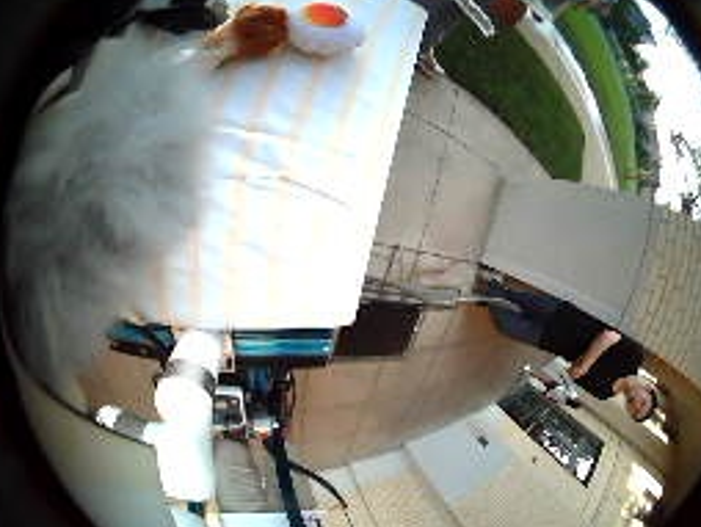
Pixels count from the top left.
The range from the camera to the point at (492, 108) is 110.2 cm.
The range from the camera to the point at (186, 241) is 26.9 cm.
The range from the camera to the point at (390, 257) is 124.4 cm.
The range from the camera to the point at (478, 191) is 130.4 cm.
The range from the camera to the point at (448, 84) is 98.2 cm.
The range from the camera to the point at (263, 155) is 26.9 cm.
